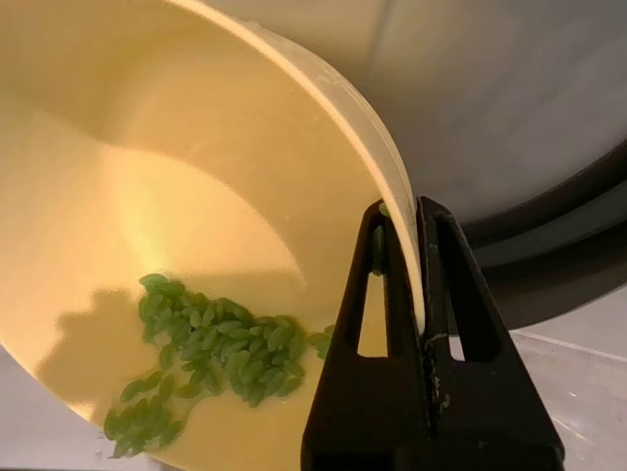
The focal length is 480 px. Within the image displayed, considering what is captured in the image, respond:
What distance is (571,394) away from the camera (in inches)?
15.15

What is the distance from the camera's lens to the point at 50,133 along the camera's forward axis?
172 mm

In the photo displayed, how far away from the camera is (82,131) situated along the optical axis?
0.588 feet

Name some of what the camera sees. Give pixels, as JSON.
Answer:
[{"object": "bowl", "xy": [110, 189]}]

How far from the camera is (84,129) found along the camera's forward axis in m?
0.179
